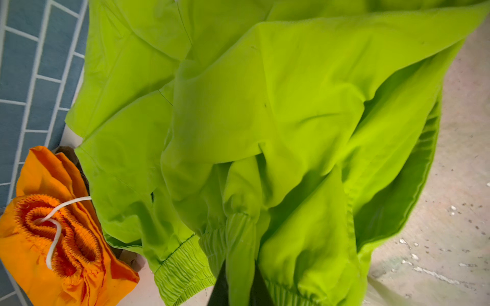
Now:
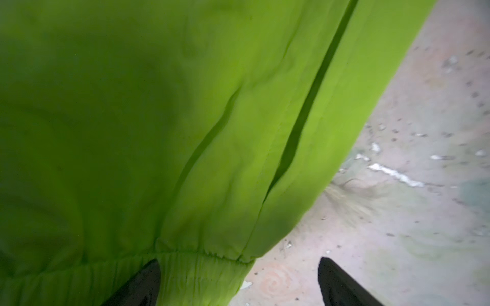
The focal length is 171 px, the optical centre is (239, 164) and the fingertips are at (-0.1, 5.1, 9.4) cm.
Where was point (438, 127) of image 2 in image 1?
[457, 246]
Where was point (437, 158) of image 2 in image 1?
[464, 265]
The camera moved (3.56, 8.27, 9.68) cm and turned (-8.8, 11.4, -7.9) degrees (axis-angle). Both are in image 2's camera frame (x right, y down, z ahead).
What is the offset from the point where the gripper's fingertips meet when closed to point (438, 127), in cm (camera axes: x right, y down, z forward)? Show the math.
Same point in image 1: (457, 246)
Lens distortion: small, but non-square pixels can throw off triangulation
Estimated depth ≈ 9.7 cm
Right of the camera = (x - centre x) × depth / focal length = (438 - 239) × 9.7 / 171 = 11.3 cm
Down from the camera = (y - centre y) × depth / focal length = (127 - 164) × 9.7 / 171 = -2.1 cm
From the fingertips = (right, down, depth) - fingertips = (11.3, -2.1, 9.7) - (-0.1, 5.1, 9.4) = (11.4, -7.2, 0.3) cm
Between the fingers? no
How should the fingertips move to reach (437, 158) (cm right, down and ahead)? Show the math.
Same point in image 1: (464, 265)
Lens distortion: small, but non-square pixels can throw off triangulation
Estimated depth ≈ 10.0 cm
Right of the camera = (x - centre x) × depth / focal length = (437 - 239) × 10.0 / 171 = 11.6 cm
Down from the camera = (y - centre y) × depth / focal length = (158 - 164) × 10.0 / 171 = -0.4 cm
From the fingertips = (right, down, depth) - fingertips = (11.6, -0.4, 10.0) - (-0.1, 5.1, 9.4) = (11.7, -5.5, 0.6) cm
Between the fingers? no
